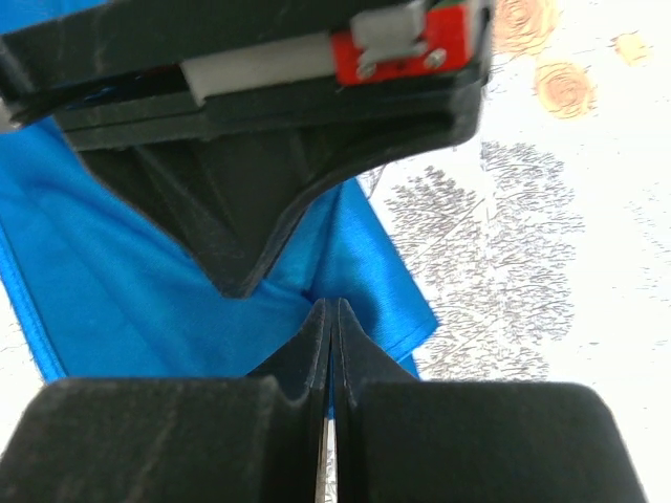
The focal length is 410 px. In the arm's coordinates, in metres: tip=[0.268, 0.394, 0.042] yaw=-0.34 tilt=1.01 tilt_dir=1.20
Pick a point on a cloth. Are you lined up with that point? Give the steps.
Cloth: at (112, 301)
Going straight down, the gripper lands at: (330, 309)
Offset right in the picture ≈ -0.091 m
Offset up in the picture ≈ 0.003 m
Picture right, in the arm's axes = (cos(yaw), sin(yaw)) = (cos(-0.34), sin(-0.34)) = (0.943, -0.333)
Picture up, in the arm's axes = (-sin(yaw), cos(yaw)) = (0.333, 0.943)
Move = offset right · picture right + offset up · picture up = -0.091 · (0.943, -0.333) + 0.003 · (0.333, 0.943) = (-0.085, 0.033) m
Goal = tip + move = (0.268, 0.394) + (-0.085, 0.033) = (0.183, 0.427) m
Distance to move = √((-0.085)² + 0.033²) = 0.091 m
Lined up (within 0.02 m)? 0.091 ≥ 0.02, so no
